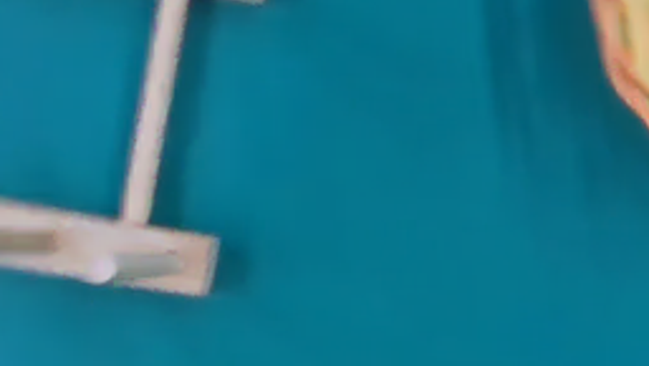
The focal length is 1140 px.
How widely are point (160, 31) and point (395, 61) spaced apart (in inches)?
3.42

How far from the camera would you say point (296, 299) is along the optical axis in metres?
0.441

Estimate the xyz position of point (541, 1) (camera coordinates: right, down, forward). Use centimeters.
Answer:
(8.3, -7.0, 43.6)

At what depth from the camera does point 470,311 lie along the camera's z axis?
1.420 feet

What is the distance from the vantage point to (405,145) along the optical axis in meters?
0.440

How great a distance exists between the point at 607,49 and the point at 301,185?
0.419ft

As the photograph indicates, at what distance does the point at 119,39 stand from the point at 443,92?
4.87 inches

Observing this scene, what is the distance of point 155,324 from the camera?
0.447 metres

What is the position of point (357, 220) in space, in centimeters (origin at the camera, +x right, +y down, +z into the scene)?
(1.2, 1.4, 44.0)

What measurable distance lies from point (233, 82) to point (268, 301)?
8.5cm

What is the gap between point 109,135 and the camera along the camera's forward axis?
453 mm

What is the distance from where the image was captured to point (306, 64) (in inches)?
17.56

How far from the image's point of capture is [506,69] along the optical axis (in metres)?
0.437

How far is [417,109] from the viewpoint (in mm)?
440

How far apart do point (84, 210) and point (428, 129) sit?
5.25 inches

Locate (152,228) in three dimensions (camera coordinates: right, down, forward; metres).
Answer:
(-0.062, 0.017, 0.435)

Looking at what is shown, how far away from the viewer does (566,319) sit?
1.405 ft

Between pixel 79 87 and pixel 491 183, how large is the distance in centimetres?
16.0
